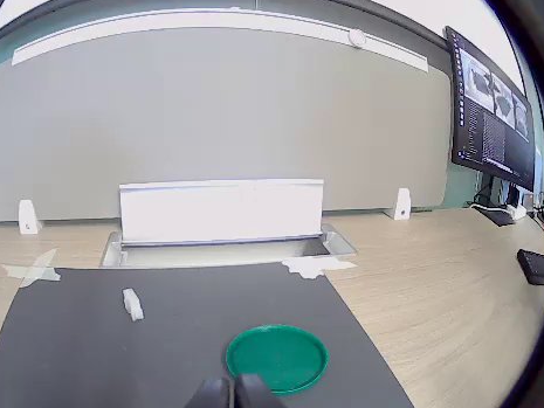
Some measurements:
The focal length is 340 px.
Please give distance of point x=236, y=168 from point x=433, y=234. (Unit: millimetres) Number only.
380
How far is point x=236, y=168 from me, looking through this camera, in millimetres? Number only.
494
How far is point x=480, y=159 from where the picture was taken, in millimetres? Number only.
600
